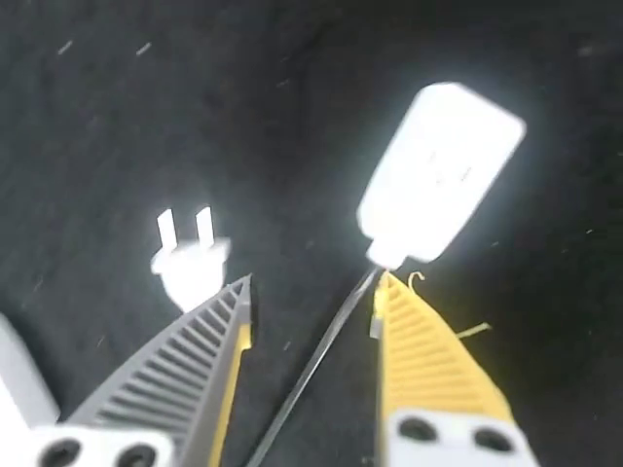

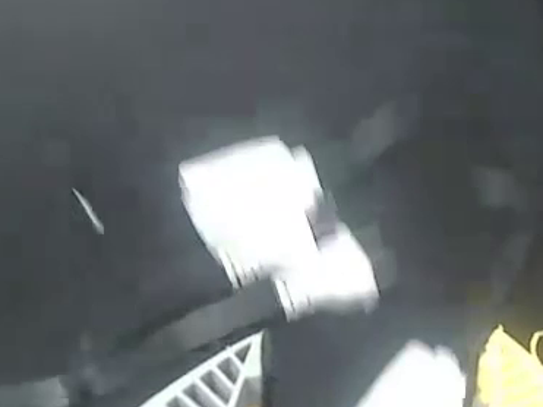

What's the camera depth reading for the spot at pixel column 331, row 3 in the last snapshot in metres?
0.431
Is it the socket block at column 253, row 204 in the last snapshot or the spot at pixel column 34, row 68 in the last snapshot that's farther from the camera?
spot at pixel column 34, row 68 in the last snapshot
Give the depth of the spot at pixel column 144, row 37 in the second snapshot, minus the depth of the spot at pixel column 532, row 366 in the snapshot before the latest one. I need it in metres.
0.225
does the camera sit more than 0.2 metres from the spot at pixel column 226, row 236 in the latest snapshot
Yes.
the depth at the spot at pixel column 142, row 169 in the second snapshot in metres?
0.315
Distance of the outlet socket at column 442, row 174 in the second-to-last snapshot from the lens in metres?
0.155
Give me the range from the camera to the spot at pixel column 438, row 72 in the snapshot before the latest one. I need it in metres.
0.148
